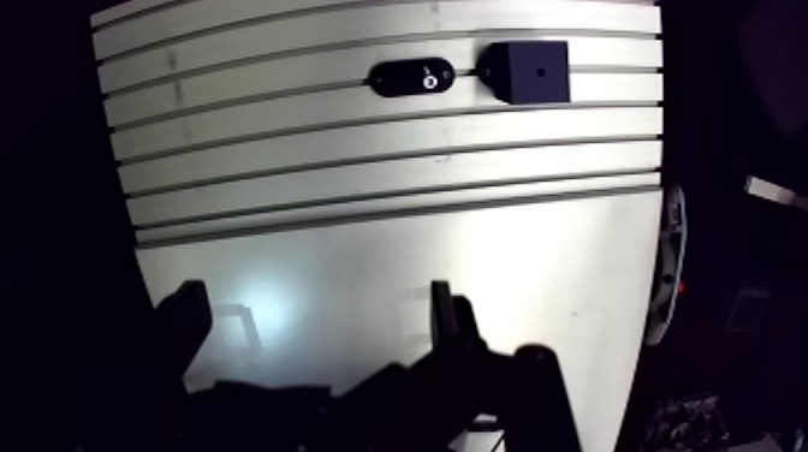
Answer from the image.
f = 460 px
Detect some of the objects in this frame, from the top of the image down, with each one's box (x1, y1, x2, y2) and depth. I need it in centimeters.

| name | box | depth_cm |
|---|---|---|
| white metal strip | [105, 34, 663, 126] | 54.4 |
| black box | [476, 41, 570, 105] | 48.8 |
| black oval plastic part | [367, 58, 456, 97] | 53.4 |
| white metal strip | [112, 73, 663, 160] | 56.2 |
| white metal strip | [119, 107, 663, 192] | 58.1 |
| white metal strip | [127, 141, 661, 226] | 60.1 |
| white metal strip | [136, 173, 660, 244] | 61.8 |

